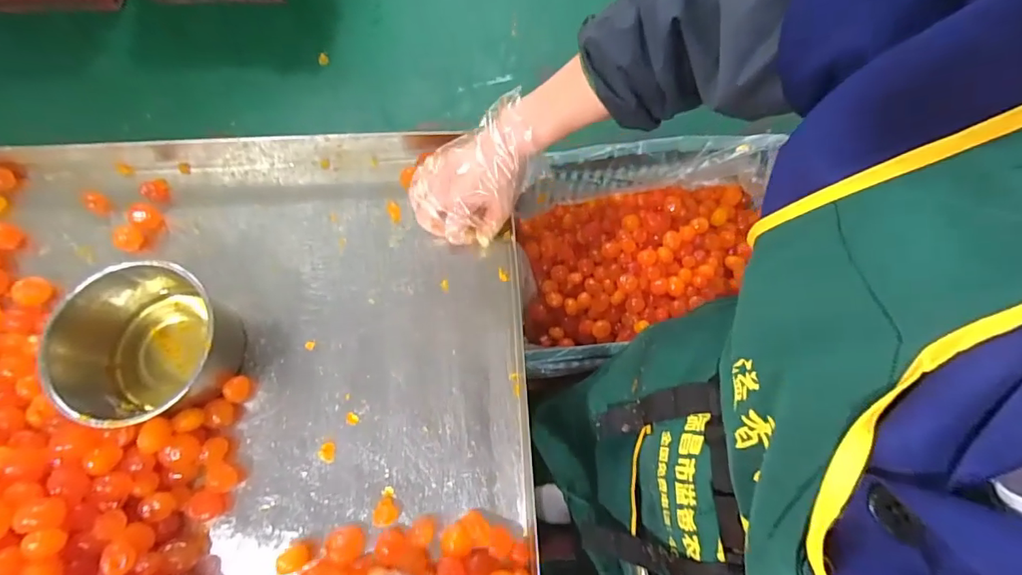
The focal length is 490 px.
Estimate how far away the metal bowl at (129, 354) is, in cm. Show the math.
Edge pixels: (39, 344), (246, 344)
Actual size ~ 20.3 cm
Apparent size = 246 - 39 = 207 px
Depth = focal length * actual size / apparent size = 490 * 20.3 / 207 = 48.1 cm
